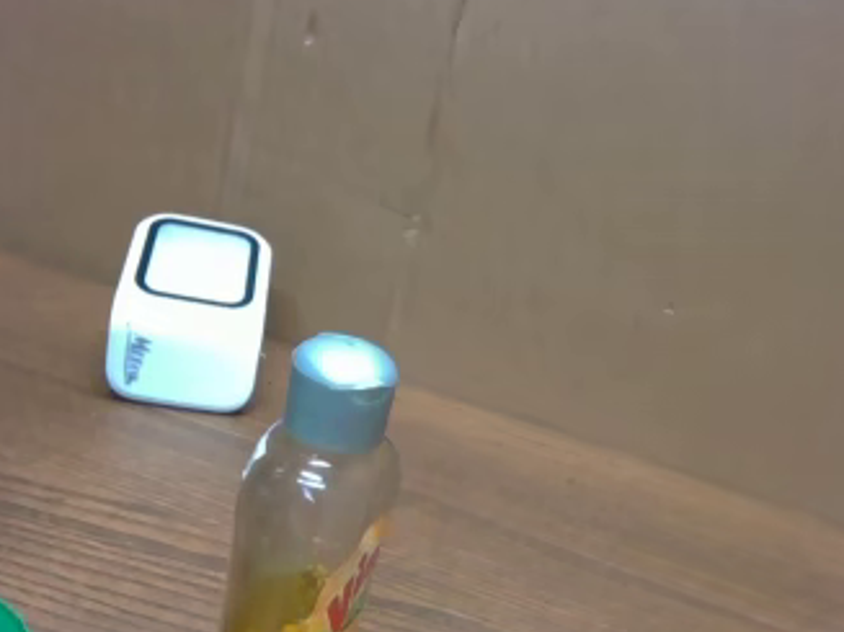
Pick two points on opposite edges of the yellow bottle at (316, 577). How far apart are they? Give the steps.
True span ~ 4.1 cm
Edge pixels: (234, 557), (364, 589)
Apparent span = sqrt((364 - 234)**2 + (589 - 557)**2) = 134 px
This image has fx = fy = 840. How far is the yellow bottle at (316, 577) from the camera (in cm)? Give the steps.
Distance = focal length * true span / apparent span = 840 * 4.1 / 134 = 25.7 cm
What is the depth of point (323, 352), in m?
0.238
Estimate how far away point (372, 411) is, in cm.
23.7
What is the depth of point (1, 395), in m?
0.485
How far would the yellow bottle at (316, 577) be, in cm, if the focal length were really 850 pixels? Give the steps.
Distance = focal length * true span / apparent span = 850 * 4.1 / 134 = 26.0 cm
